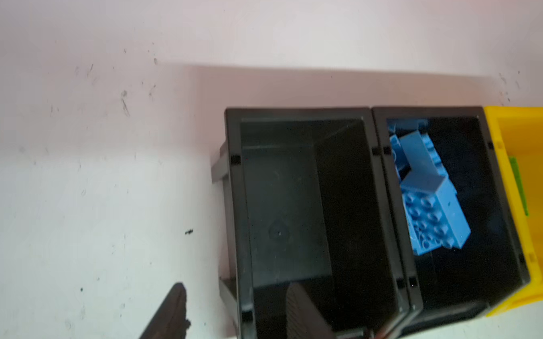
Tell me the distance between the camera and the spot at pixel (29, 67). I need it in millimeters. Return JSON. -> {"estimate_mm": 202}
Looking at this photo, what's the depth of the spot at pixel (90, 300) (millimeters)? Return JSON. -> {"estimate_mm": 198}
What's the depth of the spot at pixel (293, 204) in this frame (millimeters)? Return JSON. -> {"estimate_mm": 272}
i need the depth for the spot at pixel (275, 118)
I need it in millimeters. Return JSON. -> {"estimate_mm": 206}
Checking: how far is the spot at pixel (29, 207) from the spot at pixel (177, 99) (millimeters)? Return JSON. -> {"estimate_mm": 146}
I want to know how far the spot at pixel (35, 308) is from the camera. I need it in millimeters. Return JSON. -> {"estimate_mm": 185}
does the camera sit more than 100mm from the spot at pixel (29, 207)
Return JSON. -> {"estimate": true}
